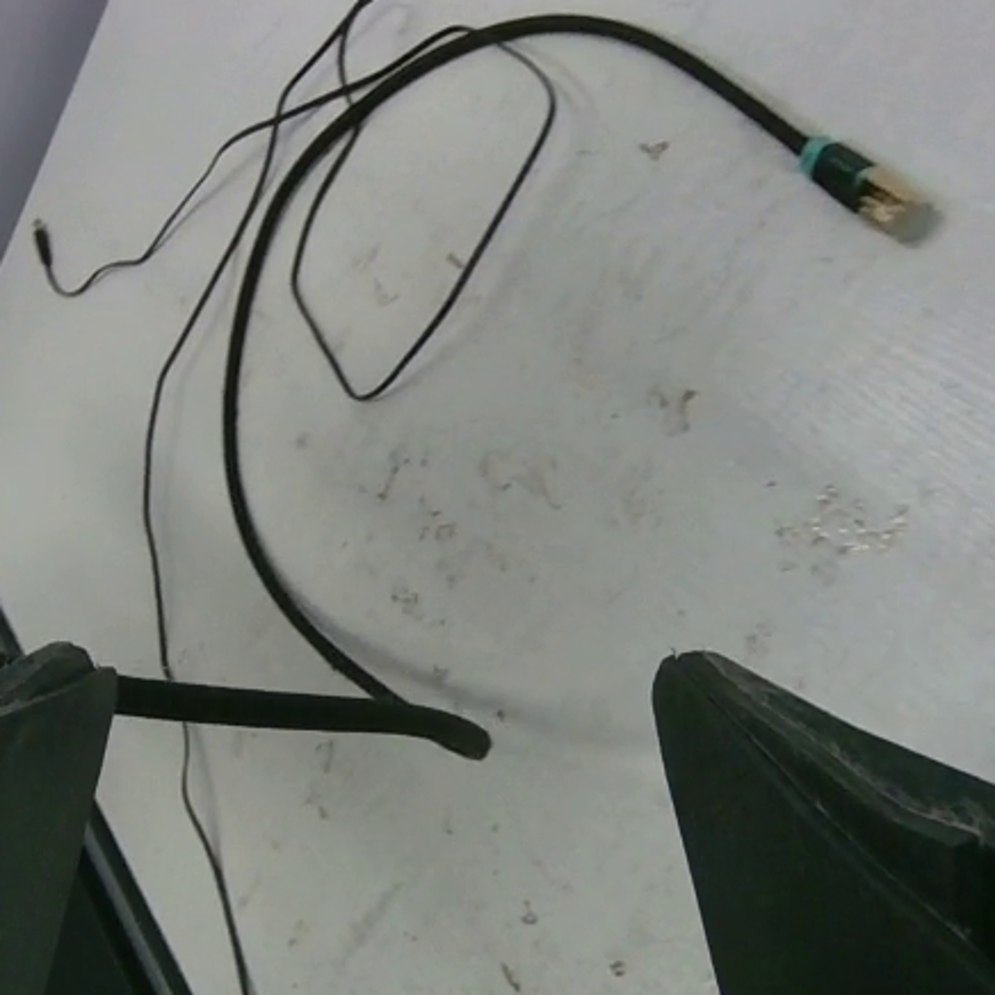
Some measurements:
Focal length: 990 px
1. If a tag for the gripper must sit beside it facing the free plug at <866, 195>, should it go on the gripper's left or right side?
A) left
B) right
B)
2. For someone behind the camera facing the same way, is the free plug at <866, 195> on their right-hand side?
A) yes
B) no
A)
